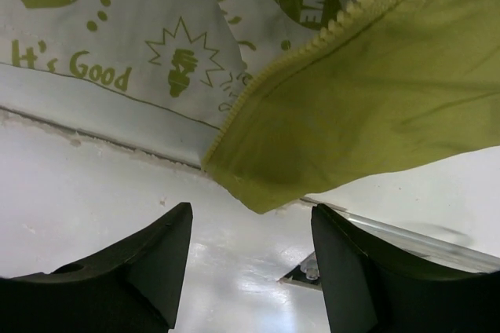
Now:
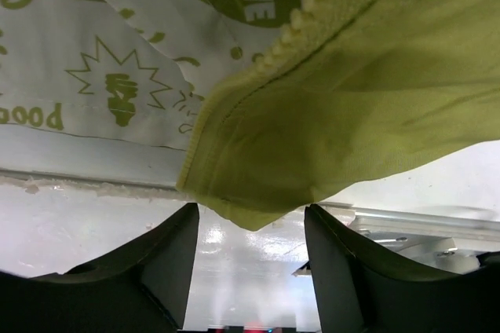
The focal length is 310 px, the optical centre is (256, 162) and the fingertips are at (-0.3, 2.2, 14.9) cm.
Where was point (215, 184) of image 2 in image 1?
[236, 161]
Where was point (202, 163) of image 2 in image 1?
[231, 139]
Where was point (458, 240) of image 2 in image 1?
[437, 259]
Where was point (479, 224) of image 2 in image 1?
[455, 248]
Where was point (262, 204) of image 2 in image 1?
[272, 187]
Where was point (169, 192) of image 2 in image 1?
[191, 167]
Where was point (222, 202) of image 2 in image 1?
[238, 180]
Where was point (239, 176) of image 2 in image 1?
[258, 156]
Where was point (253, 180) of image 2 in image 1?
[270, 162]
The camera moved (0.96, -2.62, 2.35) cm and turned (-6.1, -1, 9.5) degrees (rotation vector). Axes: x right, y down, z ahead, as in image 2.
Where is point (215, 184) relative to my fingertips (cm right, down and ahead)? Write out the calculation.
Same point in image 1: (236, 161)
Lens distortion: small
With the camera's turn undone = (236, 161) rotated by (6.1, 1, -9.5) degrees = (239, 131)
Shift in y = 131 - 184 = -53 px
Pixels from centre = 131 - 162 = -31 px
Depth = (focal length * move down - pixels from centre * move ahead) / shift = (310 * (-2.62) - (-31) * 2.35) / (-53) = (-812.2 - (-72.85)) / (-53) = -739.35 / (-53) = 14.0 cm
Right of the camera = (x - centre x) * depth / focal length = (215 - 256) * 14.0 / 310 = -1.9 cm
Down from the camera = (y - centre y) * depth / focal length = (184 - 162) * 14.0 / 310 = 1.0 cm
From the fingertips = (right, down, depth) - fingertips = (-1.9, 1.0, 14.0) - (-0.3, 2.2, 14.9) = (-1.6, -1.2, -0.9) cm
Between the fingers? maybe
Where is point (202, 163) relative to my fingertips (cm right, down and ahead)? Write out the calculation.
Same point in image 1: (231, 139)
Lens distortion: small
With the camera's turn undone = (231, 139) rotated by (6.1, 1, -9.5) degrees = (230, 110)
Shift in y = 110 - 163 = -53 px
Pixels from centre = 110 - 162 = -52 px
Depth = (focal length * move down - pixels from centre * move ahead) / shift = (310 * (-2.62) - (-52) * 2.35) / (-53) = (-812.2 - (-122.2)) / (-53) = -690 / (-53) = 13.0 cm
Right of the camera = (x - centre x) * depth / focal length = (202 - 256) * 13.0 / 310 = -2.3 cm
Down from the camera = (y - centre y) * depth / focal length = (163 - 162) * 13.0 / 310 = 0.0 cm
From the fingertips = (right, down, depth) - fingertips = (-2.3, 0.0, 13.0) - (-0.3, 2.2, 14.9) = (-2.0, -2.2, -1.9) cm
Between the fingers? no
